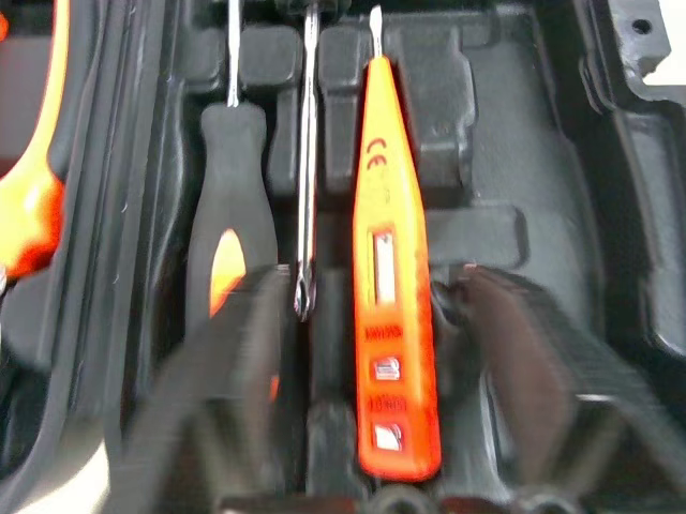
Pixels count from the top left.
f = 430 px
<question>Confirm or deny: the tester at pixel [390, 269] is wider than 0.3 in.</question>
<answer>yep</answer>
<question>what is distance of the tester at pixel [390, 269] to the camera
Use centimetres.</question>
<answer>10.0</answer>
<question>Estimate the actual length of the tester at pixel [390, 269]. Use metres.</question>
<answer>0.109</answer>
